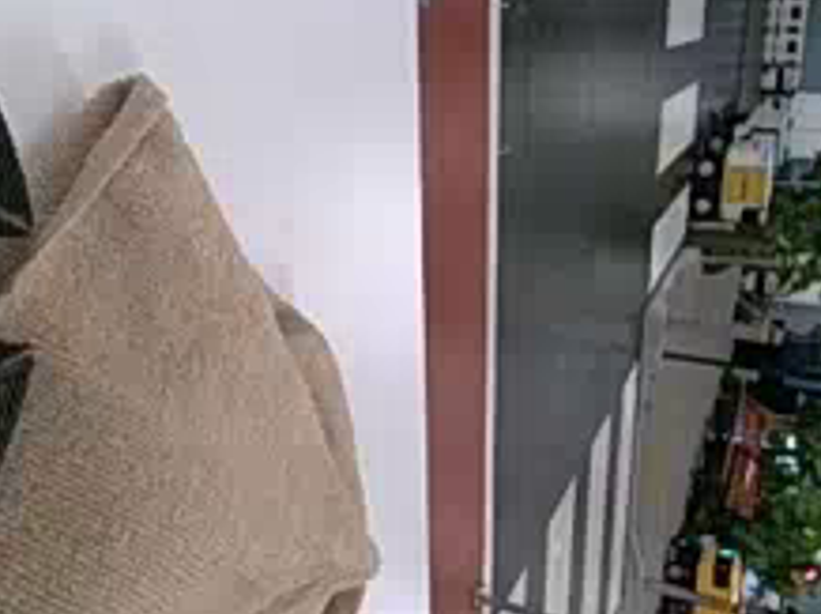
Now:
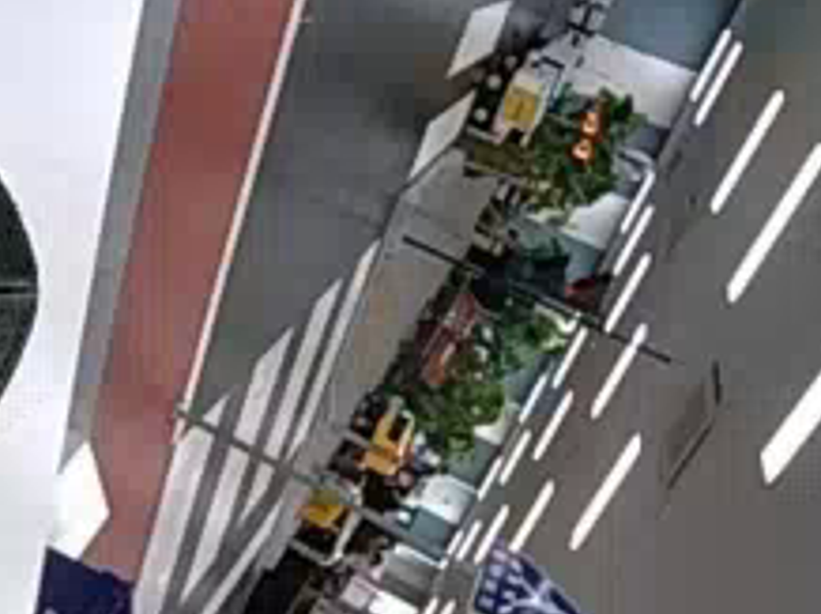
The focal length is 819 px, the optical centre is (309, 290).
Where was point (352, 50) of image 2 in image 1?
[555, 172]
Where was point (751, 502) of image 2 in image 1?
out of view
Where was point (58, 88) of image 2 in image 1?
[340, 138]
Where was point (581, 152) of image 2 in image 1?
out of view
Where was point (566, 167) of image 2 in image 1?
out of view
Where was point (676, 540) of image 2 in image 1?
out of view
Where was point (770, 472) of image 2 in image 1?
out of view
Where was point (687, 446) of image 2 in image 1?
out of view
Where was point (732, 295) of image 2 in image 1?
out of view
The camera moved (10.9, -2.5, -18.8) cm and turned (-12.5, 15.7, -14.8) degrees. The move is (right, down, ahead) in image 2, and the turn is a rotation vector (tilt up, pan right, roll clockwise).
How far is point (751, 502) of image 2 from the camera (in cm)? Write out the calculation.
Same point in image 1: out of view, so can't triangulate
Depth by eye ~ 418.6 cm
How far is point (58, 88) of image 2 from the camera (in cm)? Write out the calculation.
Same point in image 1: (340, 138)
Lens distortion: small
Corrected for the turn = (340, 138) rotated by (12.5, -15.7, 14.8) degrees = (175, -78)
Parallax in y = -78 - 88 = -166 px
Pixels from centre = -78 - 290 = -368 px
Depth = (focal length * move down - pixels from centre * move ahead) / parallax = (819 * (-2.5) - (-368) * (-18.8)) / (-166) = (-2047.5 - 6918.4) / (-166) = -8965.9 / (-166) = 54.0 cm
